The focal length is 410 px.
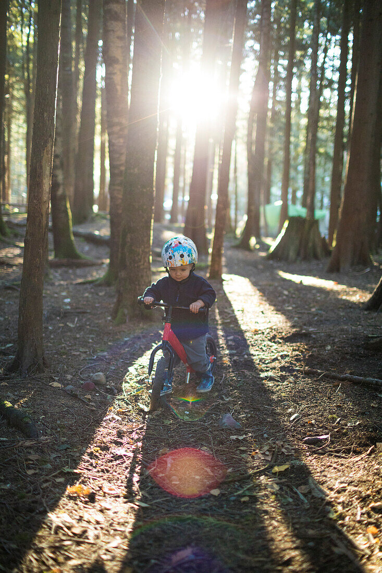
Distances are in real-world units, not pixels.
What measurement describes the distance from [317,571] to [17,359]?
12.8ft

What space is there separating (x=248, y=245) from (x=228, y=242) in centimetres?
336

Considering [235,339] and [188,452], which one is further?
[235,339]

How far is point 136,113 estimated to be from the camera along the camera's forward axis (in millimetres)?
6914

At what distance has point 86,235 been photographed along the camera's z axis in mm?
16125

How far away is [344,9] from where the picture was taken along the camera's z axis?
15.7m

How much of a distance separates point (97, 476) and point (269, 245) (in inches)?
738

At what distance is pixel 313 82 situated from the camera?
59.5ft

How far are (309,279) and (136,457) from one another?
891 centimetres

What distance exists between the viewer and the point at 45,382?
15.4 ft

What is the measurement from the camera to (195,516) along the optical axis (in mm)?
2750

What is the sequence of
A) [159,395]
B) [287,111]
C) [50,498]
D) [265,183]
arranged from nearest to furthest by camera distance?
[50,498], [159,395], [287,111], [265,183]

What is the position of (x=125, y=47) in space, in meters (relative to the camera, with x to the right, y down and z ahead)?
(-1.37, -5.00, 8.48)

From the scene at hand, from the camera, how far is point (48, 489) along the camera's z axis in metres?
2.91

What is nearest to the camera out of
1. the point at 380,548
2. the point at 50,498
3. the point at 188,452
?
the point at 380,548

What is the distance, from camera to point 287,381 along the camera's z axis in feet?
16.4

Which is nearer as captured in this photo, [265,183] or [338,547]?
[338,547]

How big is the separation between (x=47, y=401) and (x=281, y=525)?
2635 millimetres

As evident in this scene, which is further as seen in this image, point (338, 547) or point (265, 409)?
point (265, 409)

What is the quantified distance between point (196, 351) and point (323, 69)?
2125 centimetres

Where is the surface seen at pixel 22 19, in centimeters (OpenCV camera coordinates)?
(-829, -1318, 2002)

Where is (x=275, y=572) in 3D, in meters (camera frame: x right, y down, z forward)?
(0.46, 1.57, 2.23)

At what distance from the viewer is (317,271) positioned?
12961 mm
